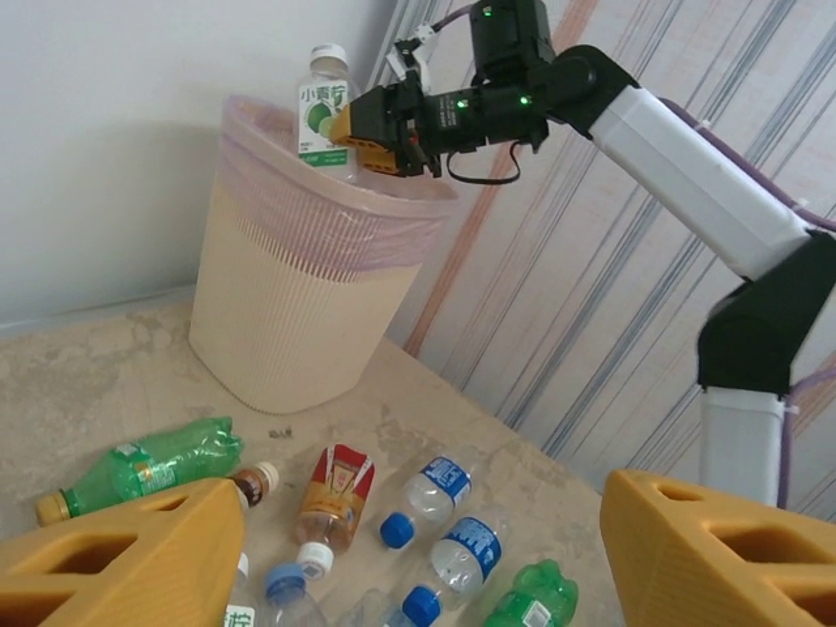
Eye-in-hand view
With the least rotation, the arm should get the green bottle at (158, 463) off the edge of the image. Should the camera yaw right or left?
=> right
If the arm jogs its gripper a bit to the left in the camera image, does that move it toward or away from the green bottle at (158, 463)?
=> toward
